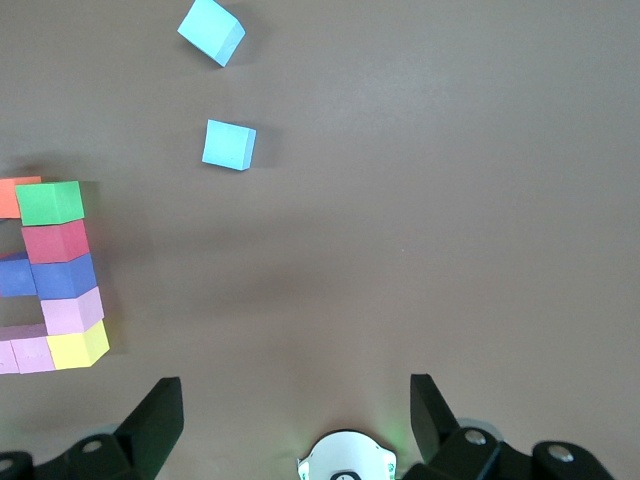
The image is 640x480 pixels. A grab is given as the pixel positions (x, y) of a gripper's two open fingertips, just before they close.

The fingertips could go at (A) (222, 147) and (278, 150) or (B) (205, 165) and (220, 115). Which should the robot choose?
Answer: B

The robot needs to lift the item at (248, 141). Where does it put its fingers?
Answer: [[227, 169], [235, 121]]

